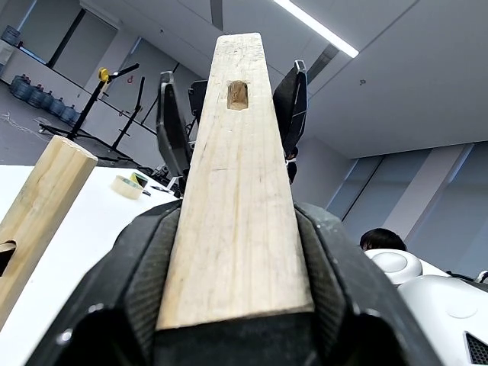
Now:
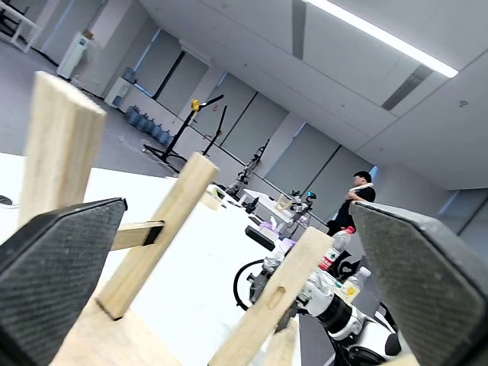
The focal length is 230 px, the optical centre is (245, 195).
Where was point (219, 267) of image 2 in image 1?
hidden
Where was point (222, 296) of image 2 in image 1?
hidden
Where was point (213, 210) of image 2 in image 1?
[132, 200]
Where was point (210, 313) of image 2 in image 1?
hidden
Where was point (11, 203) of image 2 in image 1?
out of view
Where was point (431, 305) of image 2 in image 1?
on the gripper
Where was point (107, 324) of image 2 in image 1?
out of view
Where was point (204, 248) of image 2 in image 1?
hidden
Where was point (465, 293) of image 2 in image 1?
on the gripper
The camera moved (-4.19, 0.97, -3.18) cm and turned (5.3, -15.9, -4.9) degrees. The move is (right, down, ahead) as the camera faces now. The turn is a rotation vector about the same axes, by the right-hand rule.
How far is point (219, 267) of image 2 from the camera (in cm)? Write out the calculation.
Match in image 1: hidden, so can't triangulate
Estimated depth ~ 61.6 cm
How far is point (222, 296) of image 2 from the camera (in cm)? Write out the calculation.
Match in image 1: hidden, so can't triangulate
Estimated depth ~ 50.3 cm
